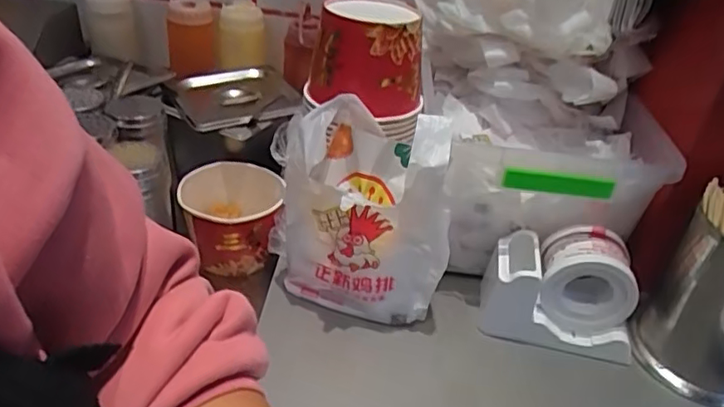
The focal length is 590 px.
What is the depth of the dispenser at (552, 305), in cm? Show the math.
Opposite edges: (480, 295), (638, 295)
Physical span ~ 16.3 cm
Span in the image = 638 - 480 = 158 px
Depth = focal length * physical span / span in the image = 590 * 16.3 / 158 = 60.9 cm
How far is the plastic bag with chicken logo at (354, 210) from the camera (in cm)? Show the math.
Opposite edges: (352, 95), (354, 316)
Physical span ~ 22.8 cm
Span in the image = sqrt((354 - 352)**2 + (316 - 95)**2) = 221 px
Depth = focal length * physical span / span in the image = 590 * 22.8 / 221 = 60.9 cm
